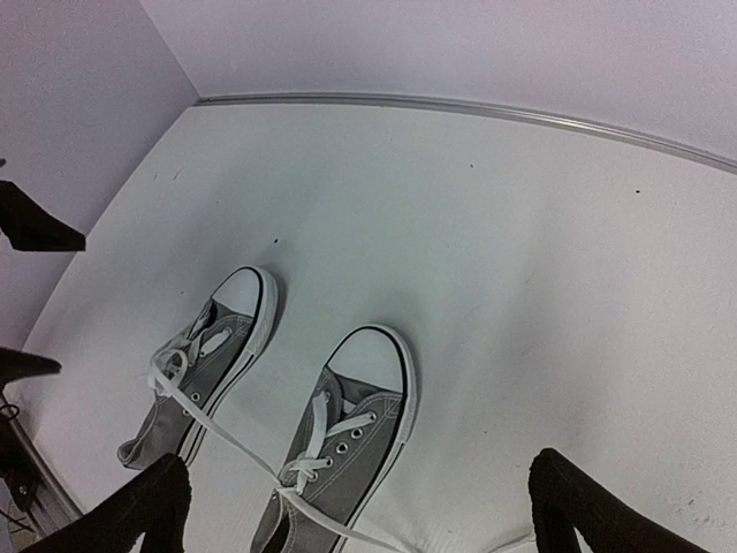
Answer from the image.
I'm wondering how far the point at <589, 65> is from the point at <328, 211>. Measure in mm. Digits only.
388
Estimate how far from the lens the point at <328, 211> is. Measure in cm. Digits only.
48.4
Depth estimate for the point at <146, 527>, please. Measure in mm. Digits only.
71
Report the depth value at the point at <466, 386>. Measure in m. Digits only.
0.336
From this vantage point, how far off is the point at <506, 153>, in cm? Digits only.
45.5
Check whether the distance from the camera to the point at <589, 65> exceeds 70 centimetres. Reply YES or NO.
NO
